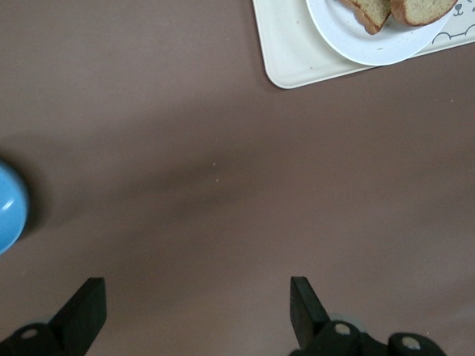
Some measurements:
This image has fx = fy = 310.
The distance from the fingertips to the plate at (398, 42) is 44.5 centimeters.
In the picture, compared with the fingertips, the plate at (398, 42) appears higher.
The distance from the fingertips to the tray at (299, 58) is 35.9 centimeters.
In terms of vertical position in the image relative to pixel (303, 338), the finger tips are further up.
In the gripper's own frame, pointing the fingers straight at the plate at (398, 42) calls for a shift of 26.2 centimeters to the right and 21.0 centimeters up.
